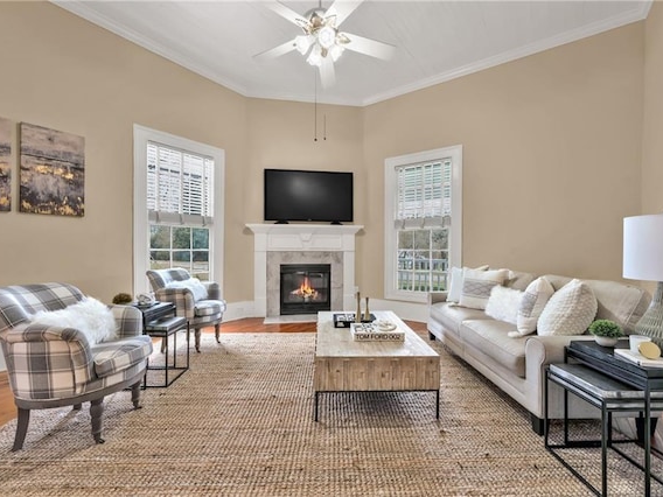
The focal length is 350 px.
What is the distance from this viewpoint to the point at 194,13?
3.78 metres

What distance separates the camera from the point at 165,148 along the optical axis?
4.64 meters

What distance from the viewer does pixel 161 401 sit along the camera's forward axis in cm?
264

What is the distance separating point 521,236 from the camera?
4.39 meters

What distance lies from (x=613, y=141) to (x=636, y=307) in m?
2.44

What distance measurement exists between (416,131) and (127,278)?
174 inches

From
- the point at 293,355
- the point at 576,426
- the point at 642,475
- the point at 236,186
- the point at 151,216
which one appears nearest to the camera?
the point at 642,475

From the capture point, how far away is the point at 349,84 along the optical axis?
17.6 feet

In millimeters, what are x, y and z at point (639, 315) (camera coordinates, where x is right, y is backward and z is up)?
(2018, -2245, -440)

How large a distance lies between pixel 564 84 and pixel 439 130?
1567 millimetres

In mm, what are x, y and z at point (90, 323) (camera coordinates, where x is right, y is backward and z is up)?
(-1627, -2405, -509)

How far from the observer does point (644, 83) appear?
360 cm

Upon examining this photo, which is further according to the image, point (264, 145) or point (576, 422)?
point (264, 145)

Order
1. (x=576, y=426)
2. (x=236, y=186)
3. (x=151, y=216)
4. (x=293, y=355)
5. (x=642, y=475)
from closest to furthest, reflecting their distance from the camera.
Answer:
(x=642, y=475) < (x=576, y=426) < (x=293, y=355) < (x=151, y=216) < (x=236, y=186)

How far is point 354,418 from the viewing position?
7.75 ft

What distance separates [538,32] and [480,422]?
429 cm

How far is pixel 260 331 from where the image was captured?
188 inches

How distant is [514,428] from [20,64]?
200 inches

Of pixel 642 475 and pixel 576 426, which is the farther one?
pixel 576 426

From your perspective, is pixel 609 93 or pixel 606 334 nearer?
pixel 606 334

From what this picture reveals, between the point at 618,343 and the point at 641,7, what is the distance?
376 cm

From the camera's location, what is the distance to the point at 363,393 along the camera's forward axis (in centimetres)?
277

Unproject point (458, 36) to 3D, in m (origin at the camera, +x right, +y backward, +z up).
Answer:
(1.51, -4.13, 2.52)
